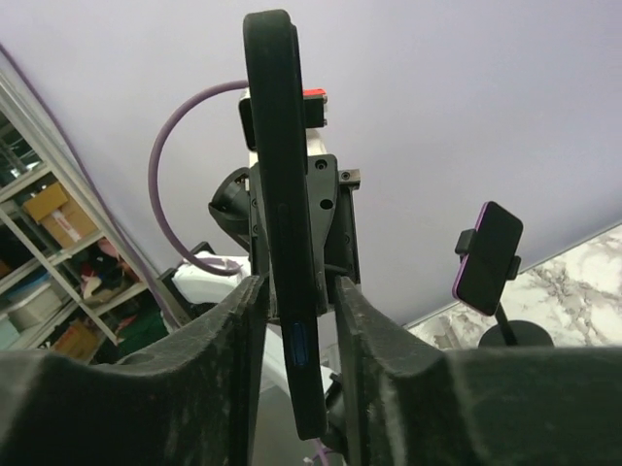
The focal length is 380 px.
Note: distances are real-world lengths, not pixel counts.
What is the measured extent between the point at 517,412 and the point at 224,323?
7.5 cm

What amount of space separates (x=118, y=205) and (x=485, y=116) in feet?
2.425

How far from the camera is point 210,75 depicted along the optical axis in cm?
69.0

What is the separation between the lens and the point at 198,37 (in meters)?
0.666

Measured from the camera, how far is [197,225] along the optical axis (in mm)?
795

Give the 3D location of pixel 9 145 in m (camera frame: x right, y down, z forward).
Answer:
(-1.510, -0.450, 1.864)

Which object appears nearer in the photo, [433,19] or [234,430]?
[234,430]

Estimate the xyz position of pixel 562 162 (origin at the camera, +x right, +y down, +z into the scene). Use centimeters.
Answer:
(48.5, -14.3, 73.7)

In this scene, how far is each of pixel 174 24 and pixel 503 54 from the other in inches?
22.82

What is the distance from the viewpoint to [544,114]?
702 mm

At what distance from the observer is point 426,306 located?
32.93 inches

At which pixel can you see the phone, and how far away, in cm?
[287,194], 11.8 cm

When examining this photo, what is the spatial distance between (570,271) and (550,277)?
0.035 metres

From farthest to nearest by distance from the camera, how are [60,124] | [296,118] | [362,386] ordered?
[60,124], [296,118], [362,386]

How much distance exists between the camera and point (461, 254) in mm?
499

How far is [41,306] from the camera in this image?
207.4 centimetres

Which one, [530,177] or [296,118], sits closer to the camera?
[296,118]

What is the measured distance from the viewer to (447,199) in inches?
29.57
